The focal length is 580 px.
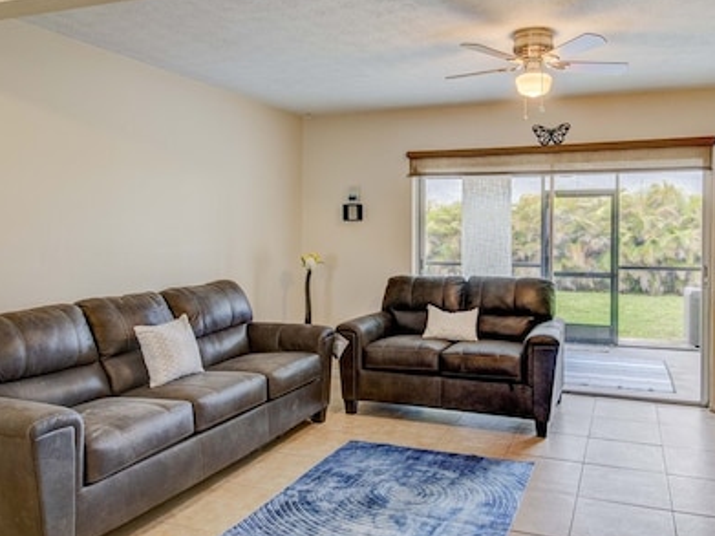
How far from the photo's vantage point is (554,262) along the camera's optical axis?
17.7 feet

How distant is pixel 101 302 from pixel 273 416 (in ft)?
3.98

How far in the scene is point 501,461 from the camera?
137 inches

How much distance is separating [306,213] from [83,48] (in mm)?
2627

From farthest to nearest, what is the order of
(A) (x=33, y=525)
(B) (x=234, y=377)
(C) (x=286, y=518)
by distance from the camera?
(B) (x=234, y=377) > (C) (x=286, y=518) > (A) (x=33, y=525)

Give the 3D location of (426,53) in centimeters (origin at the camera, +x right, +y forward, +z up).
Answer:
(45, 361, 136)

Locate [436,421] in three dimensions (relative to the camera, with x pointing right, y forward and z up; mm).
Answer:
(590, 4280, -1127)

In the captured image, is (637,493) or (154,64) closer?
(637,493)

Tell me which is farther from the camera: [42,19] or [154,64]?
[154,64]

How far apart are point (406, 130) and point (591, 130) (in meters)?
1.68

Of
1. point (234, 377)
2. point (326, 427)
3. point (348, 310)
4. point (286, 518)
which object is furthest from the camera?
point (348, 310)

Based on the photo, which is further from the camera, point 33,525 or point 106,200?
point 106,200

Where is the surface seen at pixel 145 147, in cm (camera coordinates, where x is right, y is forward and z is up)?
(-144, 417, 84)

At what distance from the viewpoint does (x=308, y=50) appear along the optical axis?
3.64 meters

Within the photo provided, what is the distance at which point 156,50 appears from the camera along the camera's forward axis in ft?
12.5

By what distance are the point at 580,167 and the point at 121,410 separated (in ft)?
12.3

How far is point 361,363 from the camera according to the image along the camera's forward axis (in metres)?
4.43

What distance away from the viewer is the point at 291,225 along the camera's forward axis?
5820 mm

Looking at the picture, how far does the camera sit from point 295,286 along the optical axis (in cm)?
589

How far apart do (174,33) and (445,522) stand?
9.96 ft

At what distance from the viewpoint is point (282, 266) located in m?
5.70

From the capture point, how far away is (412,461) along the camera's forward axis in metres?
3.55

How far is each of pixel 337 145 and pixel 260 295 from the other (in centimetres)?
163
